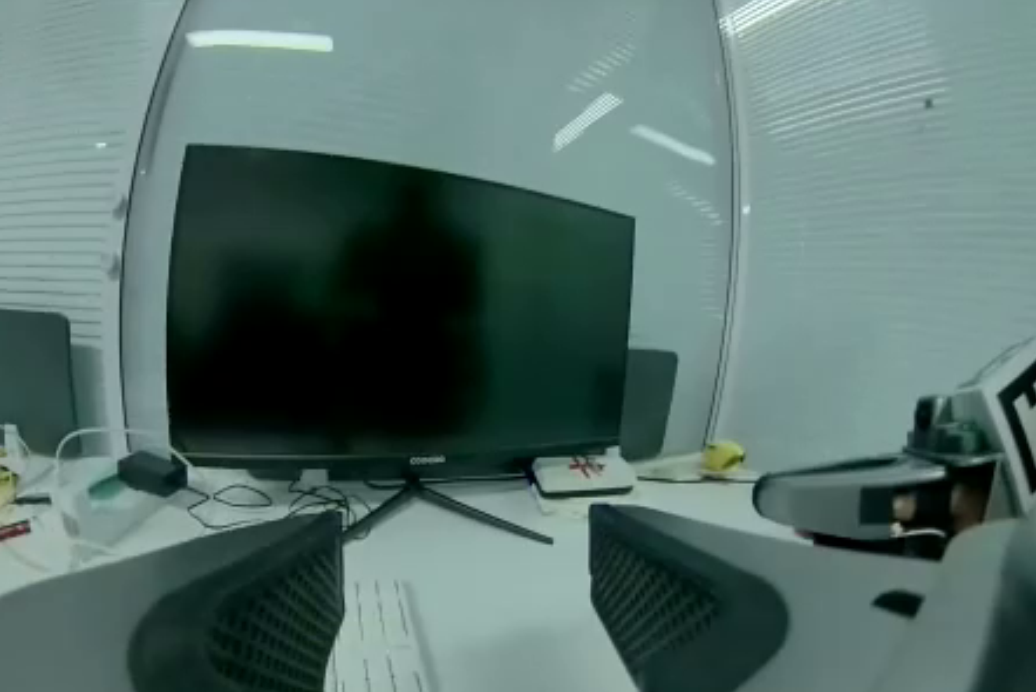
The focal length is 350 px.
I'm wondering whether the black monitor @ (369, 317) is less wide than 20 cm.
Answer: No.
Could you estimate how far the black monitor @ (369, 317) is from the camera? Roughly is fine. Answer in a sentence.
Answer: I'd estimate 39 cm.
